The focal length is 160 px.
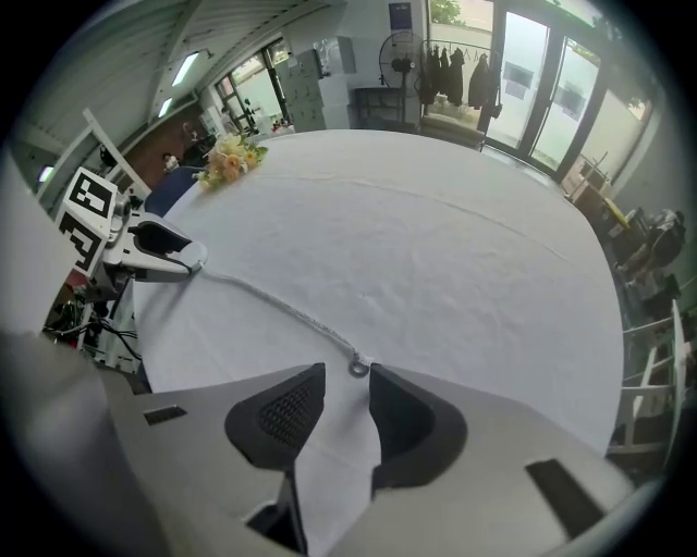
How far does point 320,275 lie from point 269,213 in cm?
14.6

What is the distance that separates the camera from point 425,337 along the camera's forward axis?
0.12m

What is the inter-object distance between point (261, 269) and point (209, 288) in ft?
0.27

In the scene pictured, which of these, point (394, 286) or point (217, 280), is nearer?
point (394, 286)

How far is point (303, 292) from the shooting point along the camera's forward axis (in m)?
0.15

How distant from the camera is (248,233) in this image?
0.21 meters

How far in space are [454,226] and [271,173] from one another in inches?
13.77

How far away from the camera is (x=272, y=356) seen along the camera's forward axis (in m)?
0.13

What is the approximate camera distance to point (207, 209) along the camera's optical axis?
281 millimetres

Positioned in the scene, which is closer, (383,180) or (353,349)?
(353,349)

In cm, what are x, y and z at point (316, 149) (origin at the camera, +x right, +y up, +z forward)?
(-7.4, 30.7, 31.0)

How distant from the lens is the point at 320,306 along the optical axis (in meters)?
0.14

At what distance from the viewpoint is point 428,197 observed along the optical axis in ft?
0.62

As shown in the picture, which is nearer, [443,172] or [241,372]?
[241,372]

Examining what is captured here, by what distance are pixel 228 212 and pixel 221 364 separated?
0.26 metres

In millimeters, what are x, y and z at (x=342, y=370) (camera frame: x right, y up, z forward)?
(-5, -68, 119)

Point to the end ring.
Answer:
[357, 367]

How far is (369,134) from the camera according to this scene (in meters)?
0.32
